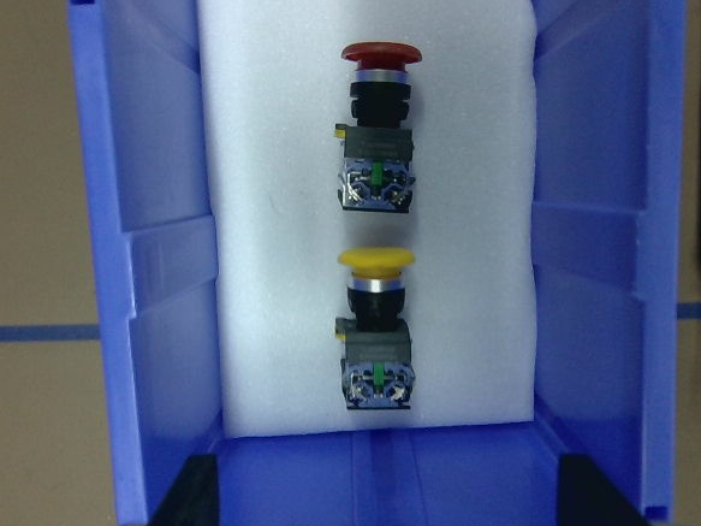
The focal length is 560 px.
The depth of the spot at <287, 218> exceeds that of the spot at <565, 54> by 2 inches.
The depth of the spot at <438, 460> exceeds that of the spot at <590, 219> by 2 inches.
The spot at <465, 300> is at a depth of 12 inches.
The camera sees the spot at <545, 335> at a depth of 12 inches.
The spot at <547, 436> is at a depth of 12 inches.
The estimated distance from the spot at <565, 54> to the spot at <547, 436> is 8 inches.
